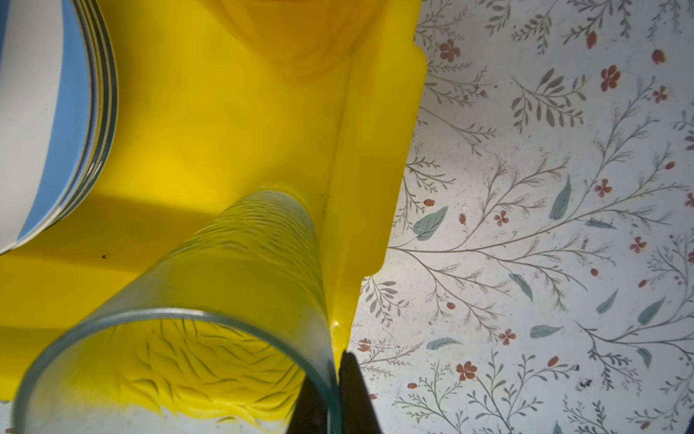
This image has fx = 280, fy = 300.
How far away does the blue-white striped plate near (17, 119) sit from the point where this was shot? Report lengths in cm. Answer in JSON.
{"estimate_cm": 13.7}
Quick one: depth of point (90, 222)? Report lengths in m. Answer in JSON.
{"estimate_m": 0.187}
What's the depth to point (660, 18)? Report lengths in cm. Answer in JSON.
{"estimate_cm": 21.2}
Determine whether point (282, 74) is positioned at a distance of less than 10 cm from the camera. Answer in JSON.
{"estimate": false}
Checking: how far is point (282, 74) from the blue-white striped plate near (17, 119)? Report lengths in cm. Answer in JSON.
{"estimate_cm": 14.4}
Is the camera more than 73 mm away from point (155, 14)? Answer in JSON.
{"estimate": true}
